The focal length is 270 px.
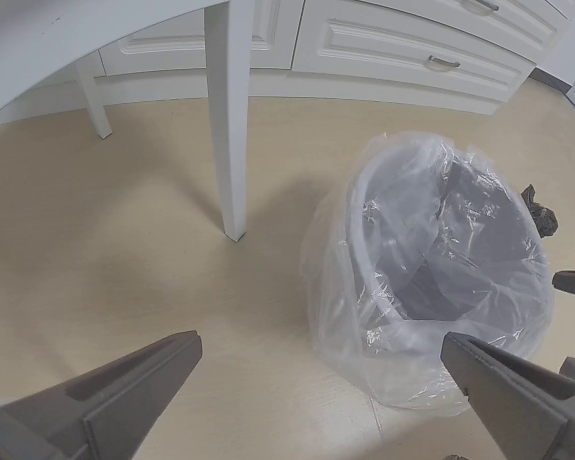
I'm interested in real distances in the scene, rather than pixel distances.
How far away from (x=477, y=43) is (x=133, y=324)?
94.4 centimetres

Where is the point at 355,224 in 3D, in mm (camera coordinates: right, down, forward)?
(51, -4, 196)

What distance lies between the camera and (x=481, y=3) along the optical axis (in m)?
0.374

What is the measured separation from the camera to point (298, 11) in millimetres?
410

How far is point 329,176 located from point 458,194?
0.946 feet

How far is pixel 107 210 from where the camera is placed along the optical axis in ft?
1.390

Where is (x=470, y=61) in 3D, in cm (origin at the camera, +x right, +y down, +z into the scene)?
(49.2, -45.6, 53.5)

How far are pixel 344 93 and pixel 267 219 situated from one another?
412mm

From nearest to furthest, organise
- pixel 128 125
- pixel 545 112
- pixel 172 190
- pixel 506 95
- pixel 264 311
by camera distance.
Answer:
pixel 264 311
pixel 172 190
pixel 128 125
pixel 506 95
pixel 545 112

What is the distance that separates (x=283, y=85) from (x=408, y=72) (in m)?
0.327

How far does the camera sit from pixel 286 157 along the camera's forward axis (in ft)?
1.734

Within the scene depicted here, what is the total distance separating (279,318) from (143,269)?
22.1 cm

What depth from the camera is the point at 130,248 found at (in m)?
0.403

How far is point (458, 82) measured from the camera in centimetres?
60.5

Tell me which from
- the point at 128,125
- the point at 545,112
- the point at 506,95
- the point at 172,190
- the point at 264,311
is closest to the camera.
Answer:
the point at 264,311

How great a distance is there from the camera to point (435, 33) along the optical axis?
0.462m

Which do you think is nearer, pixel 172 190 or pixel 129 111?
pixel 172 190

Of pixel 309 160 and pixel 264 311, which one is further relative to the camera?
pixel 309 160

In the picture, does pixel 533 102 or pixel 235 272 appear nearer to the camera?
pixel 235 272

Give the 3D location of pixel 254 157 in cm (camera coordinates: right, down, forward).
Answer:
(-6.7, -14.4, 51.9)

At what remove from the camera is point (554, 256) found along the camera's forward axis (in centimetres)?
51.3

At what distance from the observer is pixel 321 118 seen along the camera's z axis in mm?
598

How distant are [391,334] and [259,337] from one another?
0.829 ft
